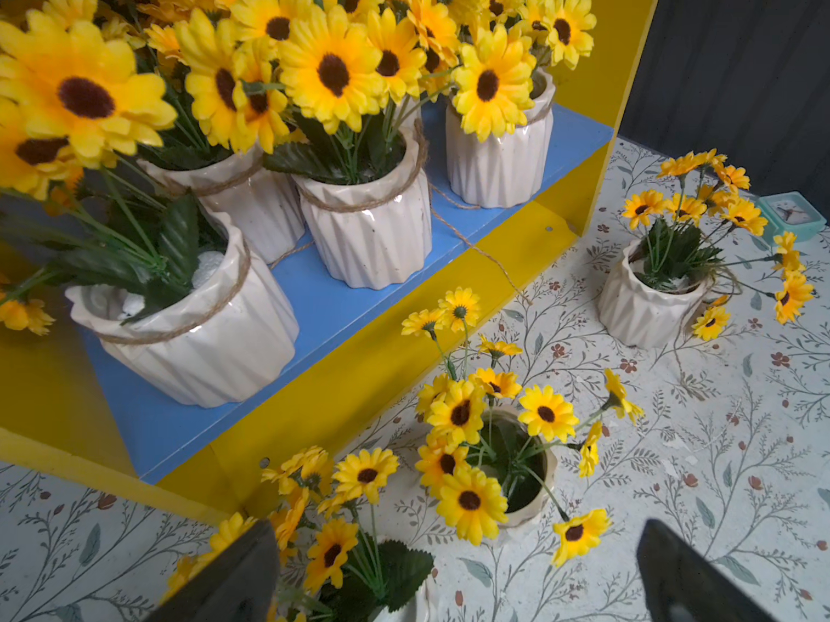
**I want to know the distance between the gripper fingertips and the floor pot at pixel 209,348.
[A] 0.704 metres
[B] 0.166 metres
[C] 0.342 metres**
B

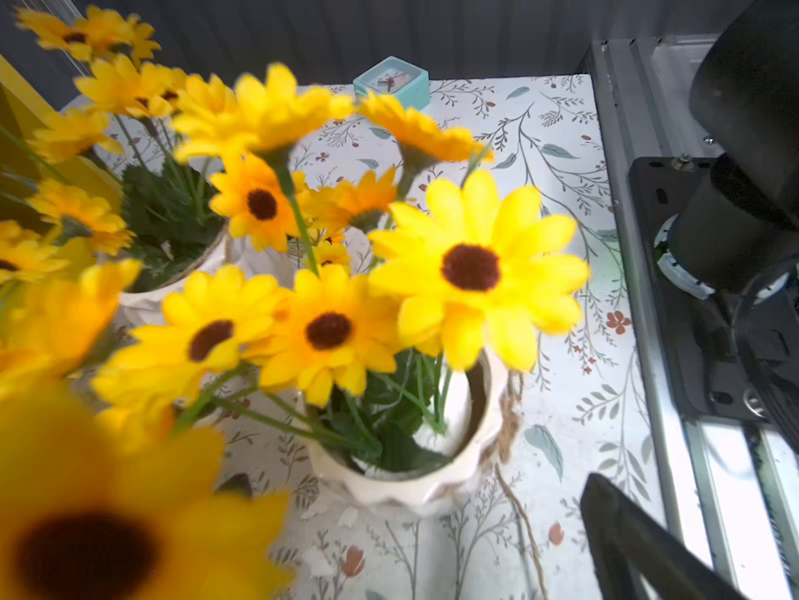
**I want to know the distance between the gripper fingertips and the white sunflower pot at pixel 427,494. Use m.**
0.020 metres

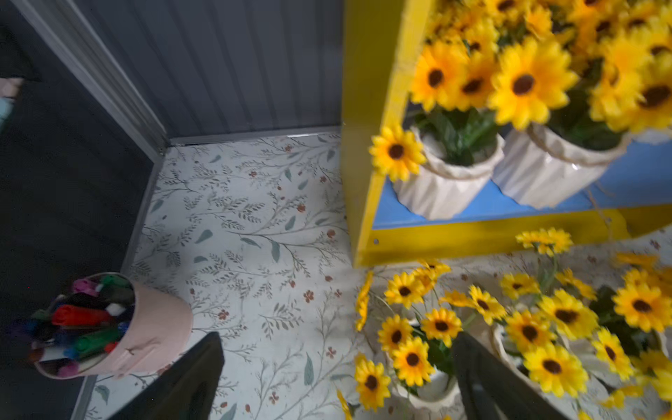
**I want to know the distance between the gripper fingertips and the white sunflower pot at pixel 547,168.
[A] 1.091 metres
[B] 0.270 metres
[C] 0.543 metres**
B

